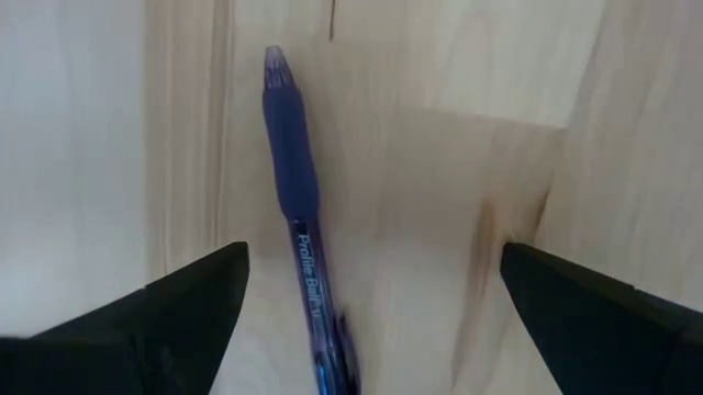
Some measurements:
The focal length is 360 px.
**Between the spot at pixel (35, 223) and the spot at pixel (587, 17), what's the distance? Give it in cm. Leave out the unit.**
16.5

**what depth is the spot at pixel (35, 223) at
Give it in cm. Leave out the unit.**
11.1

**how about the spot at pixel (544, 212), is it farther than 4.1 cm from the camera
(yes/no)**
yes

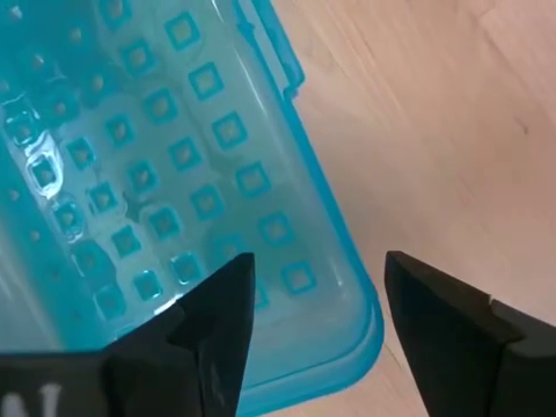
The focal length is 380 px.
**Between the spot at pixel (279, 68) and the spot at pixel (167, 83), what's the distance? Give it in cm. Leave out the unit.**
4.1

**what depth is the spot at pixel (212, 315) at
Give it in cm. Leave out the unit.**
6.8

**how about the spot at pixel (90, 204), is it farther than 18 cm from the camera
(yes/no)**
no

